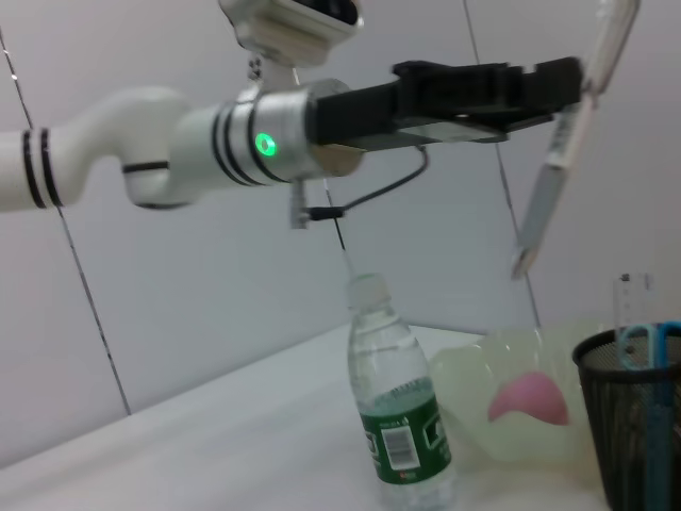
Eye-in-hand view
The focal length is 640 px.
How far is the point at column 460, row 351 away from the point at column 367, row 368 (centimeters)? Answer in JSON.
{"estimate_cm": 20.1}

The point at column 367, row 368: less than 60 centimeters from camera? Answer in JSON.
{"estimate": true}

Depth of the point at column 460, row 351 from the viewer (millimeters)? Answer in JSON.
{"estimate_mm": 645}

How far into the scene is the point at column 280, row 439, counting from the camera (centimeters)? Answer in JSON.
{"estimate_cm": 69.5}

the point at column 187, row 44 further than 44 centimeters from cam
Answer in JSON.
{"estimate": true}

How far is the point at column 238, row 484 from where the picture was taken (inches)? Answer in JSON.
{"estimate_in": 24.1}

